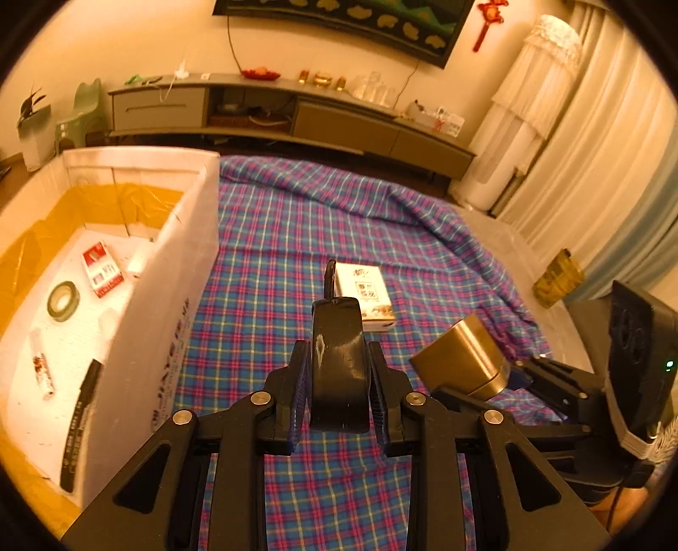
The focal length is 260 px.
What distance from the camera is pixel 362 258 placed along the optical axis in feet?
1.044

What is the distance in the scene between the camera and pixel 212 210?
0.207 meters

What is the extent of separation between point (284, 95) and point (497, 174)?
57.01 inches

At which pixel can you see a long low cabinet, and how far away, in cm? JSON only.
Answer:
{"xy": [297, 115], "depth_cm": 111.1}

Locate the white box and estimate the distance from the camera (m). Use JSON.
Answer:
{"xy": [170, 293], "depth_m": 0.139}

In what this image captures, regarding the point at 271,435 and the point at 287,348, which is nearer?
the point at 271,435

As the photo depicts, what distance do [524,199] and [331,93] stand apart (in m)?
1.477

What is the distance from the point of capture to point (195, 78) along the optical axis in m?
0.901

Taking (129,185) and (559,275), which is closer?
(129,185)

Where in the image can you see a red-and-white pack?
[101, 274]

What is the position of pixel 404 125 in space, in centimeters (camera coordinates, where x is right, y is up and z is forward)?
(37.9, 85.4, 122.0)

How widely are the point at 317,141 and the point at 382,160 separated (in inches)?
22.79

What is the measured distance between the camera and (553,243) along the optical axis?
4.178ft

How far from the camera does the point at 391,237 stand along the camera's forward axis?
37.5cm

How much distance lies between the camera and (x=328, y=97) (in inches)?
42.37

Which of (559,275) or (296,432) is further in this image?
(559,275)

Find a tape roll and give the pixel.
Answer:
(64, 300)

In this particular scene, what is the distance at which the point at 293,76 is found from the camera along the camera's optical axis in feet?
3.923

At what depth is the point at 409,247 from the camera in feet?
1.241

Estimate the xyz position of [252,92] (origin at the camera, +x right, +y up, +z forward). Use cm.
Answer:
(-49.2, 112.7, 120.9)

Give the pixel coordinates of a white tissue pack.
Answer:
[365, 293]

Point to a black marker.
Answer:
(79,424)

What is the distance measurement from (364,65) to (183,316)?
5.564ft
